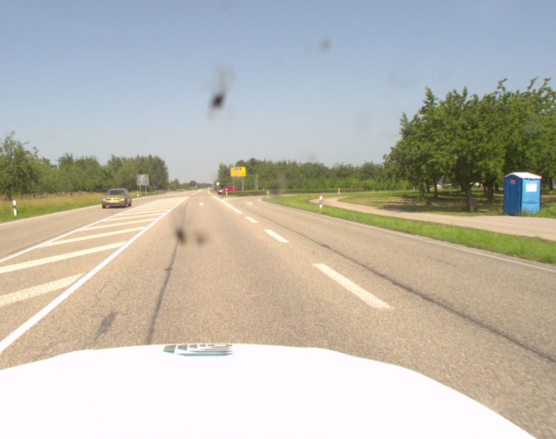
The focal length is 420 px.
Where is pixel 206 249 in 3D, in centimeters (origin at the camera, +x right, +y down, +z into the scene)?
(-178, 70, 1009)

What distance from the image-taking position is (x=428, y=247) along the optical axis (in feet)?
35.2

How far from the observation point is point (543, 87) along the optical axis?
3102cm

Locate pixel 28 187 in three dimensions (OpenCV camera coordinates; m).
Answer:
(-29.62, -3.54, 45.41)

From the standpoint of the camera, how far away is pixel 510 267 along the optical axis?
27.4 feet

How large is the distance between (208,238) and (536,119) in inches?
1029

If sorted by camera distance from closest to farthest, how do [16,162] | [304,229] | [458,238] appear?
[458,238]
[304,229]
[16,162]

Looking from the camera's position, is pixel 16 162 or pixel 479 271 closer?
pixel 479 271

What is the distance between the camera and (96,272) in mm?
7094

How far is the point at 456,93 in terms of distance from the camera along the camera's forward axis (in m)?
28.5

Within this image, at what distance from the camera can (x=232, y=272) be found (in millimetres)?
7464

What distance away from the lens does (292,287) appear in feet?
21.5

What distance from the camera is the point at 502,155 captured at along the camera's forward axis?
26894mm

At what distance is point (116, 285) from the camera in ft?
20.7

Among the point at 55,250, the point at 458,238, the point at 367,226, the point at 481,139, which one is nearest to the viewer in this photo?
the point at 55,250

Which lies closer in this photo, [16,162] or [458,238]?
[458,238]

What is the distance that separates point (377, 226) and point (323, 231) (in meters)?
2.88

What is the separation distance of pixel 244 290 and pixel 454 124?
994 inches

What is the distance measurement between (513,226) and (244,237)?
1314cm

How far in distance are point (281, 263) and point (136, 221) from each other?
429 inches

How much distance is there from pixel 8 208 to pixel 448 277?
24607mm

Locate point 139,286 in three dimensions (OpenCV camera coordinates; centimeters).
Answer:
(-215, 101, 628)

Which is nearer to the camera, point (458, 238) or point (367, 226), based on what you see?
point (458, 238)
